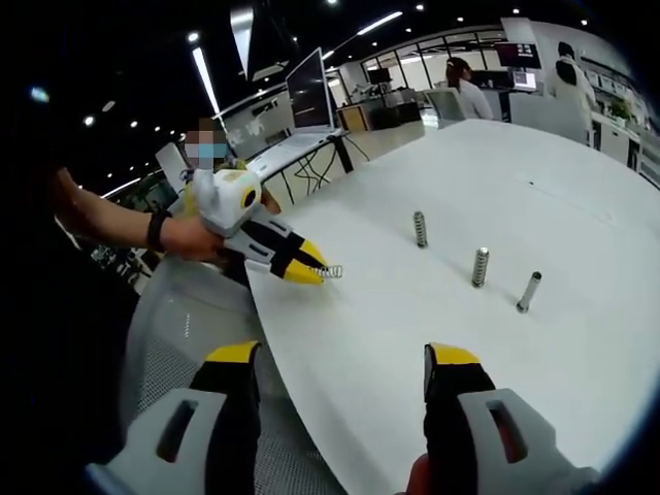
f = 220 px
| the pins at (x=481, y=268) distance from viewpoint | 20.9 centimeters. |
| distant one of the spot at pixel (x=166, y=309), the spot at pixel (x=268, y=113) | The spot at pixel (x=268, y=113). |
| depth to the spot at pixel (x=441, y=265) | 27.7 centimeters. |
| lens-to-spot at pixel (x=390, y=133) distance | 377.2 centimeters. |
